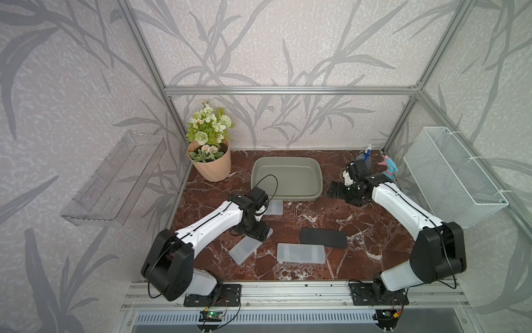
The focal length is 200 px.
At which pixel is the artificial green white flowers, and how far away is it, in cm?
(207, 129), 91.9 cm
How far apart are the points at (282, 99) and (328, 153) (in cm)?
42.2
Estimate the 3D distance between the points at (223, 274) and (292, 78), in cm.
89.0
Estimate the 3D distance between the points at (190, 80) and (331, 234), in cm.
94.8
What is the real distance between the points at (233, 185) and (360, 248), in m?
0.667
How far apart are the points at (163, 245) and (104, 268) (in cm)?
43.1
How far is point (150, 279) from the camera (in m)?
0.439
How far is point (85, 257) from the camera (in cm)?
60.1
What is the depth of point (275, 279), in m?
0.791
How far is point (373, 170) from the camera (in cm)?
114.3
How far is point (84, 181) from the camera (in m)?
0.596
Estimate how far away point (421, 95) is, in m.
0.932
